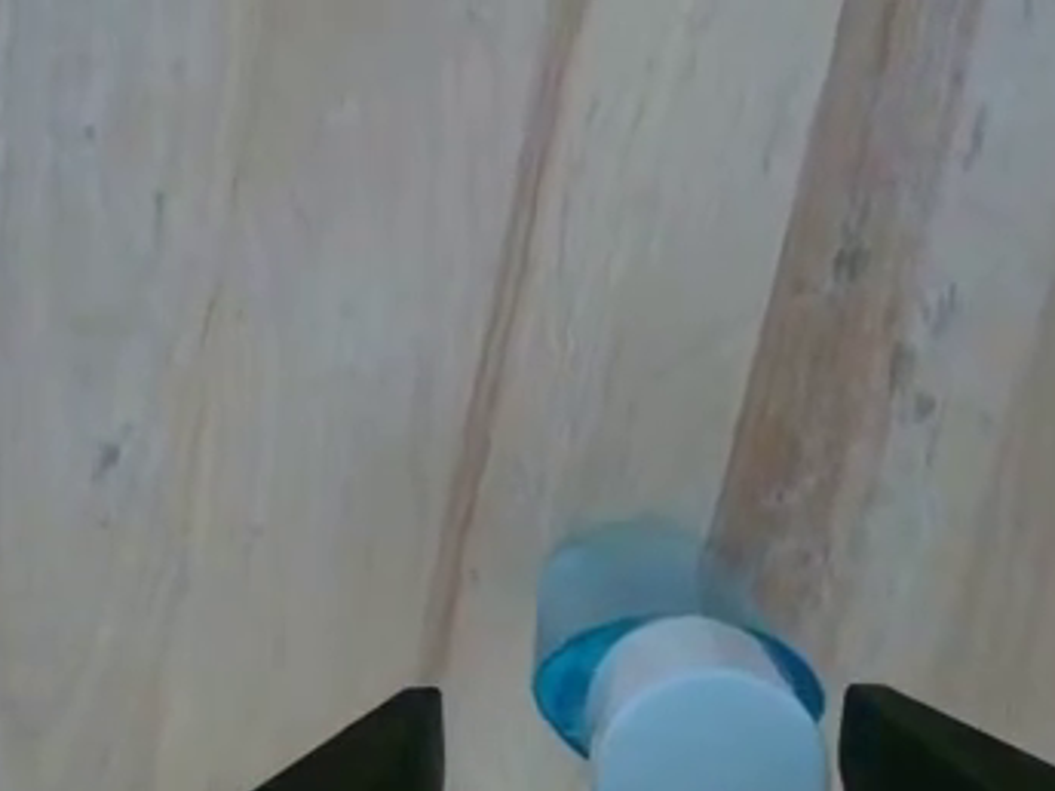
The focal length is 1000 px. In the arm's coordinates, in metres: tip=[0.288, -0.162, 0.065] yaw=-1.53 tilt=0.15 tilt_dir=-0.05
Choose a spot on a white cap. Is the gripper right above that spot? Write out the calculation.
White cap: pixel (709, 764)
Going straight down, the gripper lands at: (636, 719)
Error right in the image ≈ 0.006 m
Error up in the image ≈ 0.001 m
Image right, in the arm's axes = (cos(yaw), sin(yaw)) = (cos(-1.53), sin(-1.53)) = (0.041, -0.999)
Image up, in the arm's axes = (-sin(yaw), cos(yaw)) = (0.999, 0.041)
Move = error right × image right + error up × image up = 0.006 × (0.041, -0.999) + 0.001 × (0.999, 0.041) = (0.001, -0.006) m
New position = tip + move = (0.288, -0.162) + (0.001, -0.006) = (0.289, -0.168) m
Length of the move = √(0.001² + (-0.006)²) = 0.006 m
Lined up (within 0.02 m)? 0.006 < 0.02, so yes
